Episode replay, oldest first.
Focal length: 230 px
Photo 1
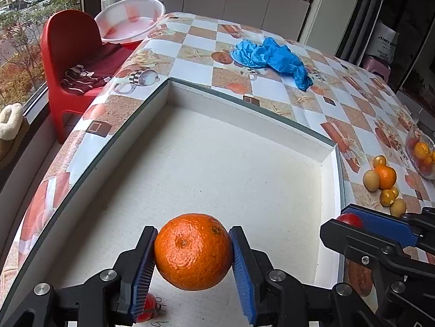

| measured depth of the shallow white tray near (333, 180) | 20 centimetres |
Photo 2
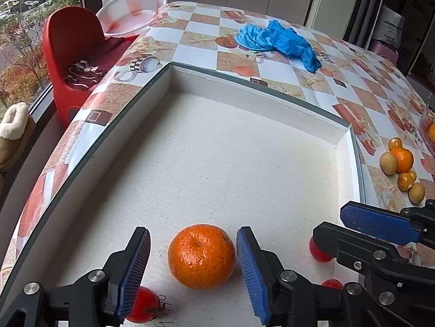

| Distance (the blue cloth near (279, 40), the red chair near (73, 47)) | 73 centimetres |
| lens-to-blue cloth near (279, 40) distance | 33 centimetres |
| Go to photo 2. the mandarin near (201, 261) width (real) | 4 centimetres |
